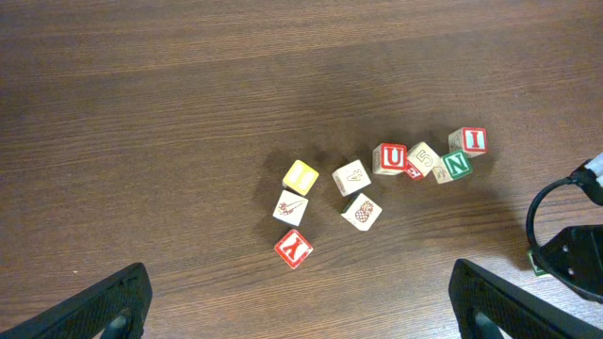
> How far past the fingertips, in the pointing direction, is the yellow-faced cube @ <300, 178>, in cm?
22.8
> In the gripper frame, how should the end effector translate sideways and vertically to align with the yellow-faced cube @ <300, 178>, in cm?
0.3 to the left, 8.5 down
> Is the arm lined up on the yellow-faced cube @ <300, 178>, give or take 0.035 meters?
Nope
